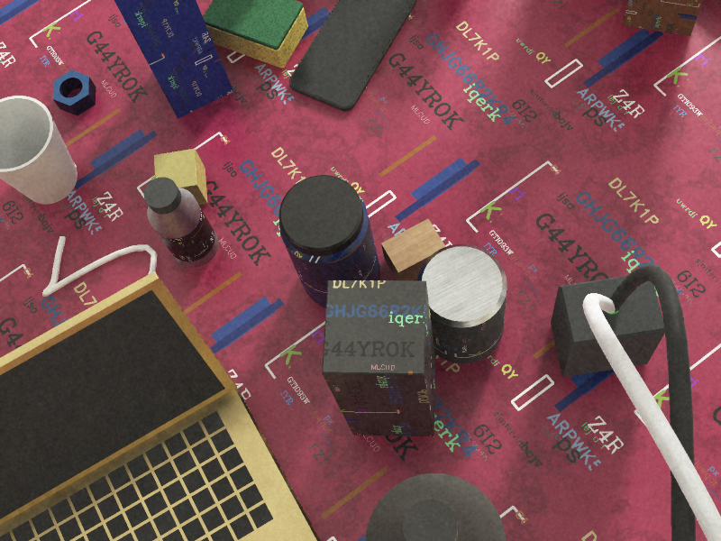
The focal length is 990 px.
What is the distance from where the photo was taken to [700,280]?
901mm

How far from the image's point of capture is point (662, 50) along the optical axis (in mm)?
995

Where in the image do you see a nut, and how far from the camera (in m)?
(70, 85), 1.046 m

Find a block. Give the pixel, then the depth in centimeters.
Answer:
(411, 250), 90.2 centimeters

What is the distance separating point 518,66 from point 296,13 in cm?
23.3

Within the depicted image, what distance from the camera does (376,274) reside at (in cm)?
90.7

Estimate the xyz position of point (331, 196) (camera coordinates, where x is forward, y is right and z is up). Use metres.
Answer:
(0.813, -0.024, 0.061)

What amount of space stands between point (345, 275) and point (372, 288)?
0.432 feet

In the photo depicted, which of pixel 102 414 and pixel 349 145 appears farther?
pixel 349 145

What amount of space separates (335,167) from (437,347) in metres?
0.225

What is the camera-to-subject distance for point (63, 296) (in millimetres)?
964

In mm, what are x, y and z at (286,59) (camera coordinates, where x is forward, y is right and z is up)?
(1030, -78, 221)

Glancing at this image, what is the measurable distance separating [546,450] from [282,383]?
244 mm

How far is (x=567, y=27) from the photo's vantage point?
1.018 metres

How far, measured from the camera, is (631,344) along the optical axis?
81.3 centimetres

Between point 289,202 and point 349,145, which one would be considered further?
point 349,145

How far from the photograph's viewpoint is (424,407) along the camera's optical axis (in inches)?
30.51

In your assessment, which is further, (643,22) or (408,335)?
(643,22)

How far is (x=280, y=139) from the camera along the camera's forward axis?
1004mm

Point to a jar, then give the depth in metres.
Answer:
[327, 234], 0.801 metres

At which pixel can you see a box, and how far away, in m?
(381, 356), 0.697 m
